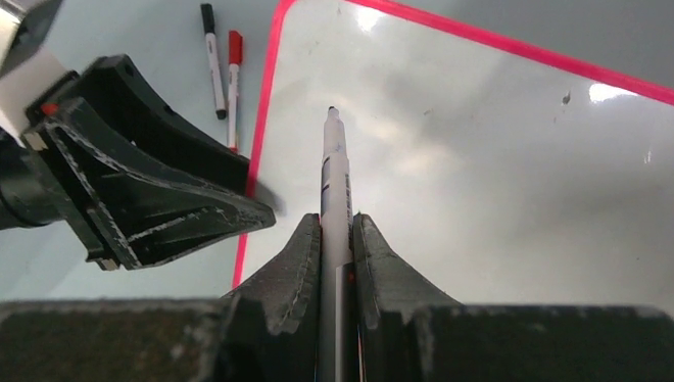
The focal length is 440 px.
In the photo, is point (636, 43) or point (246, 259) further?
point (636, 43)

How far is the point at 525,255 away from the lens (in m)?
0.237

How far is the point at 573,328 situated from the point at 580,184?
0.668ft

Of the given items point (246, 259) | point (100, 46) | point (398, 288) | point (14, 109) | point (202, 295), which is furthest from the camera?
point (100, 46)

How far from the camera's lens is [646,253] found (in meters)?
0.216

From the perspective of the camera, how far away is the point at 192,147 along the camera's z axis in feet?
0.875

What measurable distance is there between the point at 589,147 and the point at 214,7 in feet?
1.389

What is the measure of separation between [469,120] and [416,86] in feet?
0.101

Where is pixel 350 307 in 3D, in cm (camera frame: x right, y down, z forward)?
(0.3, 2.7, 10.3)

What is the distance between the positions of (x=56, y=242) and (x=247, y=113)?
22.0cm

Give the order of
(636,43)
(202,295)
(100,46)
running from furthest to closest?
(100,46), (636,43), (202,295)

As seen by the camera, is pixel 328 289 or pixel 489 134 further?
pixel 489 134

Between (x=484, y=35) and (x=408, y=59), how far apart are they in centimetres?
3.6

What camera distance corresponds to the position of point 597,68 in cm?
18.5

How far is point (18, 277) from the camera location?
0.415m

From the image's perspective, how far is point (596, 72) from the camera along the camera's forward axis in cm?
18.5

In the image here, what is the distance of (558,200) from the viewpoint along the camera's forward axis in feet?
0.713

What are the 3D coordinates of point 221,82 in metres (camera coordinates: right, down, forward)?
(-0.120, -0.113, 0.451)

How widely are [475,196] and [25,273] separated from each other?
0.417 metres

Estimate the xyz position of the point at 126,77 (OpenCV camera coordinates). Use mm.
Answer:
(-120, -65, 247)

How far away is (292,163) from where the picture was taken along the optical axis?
25.6cm

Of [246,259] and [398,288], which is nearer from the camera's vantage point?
[398,288]

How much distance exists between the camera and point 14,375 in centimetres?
3.1
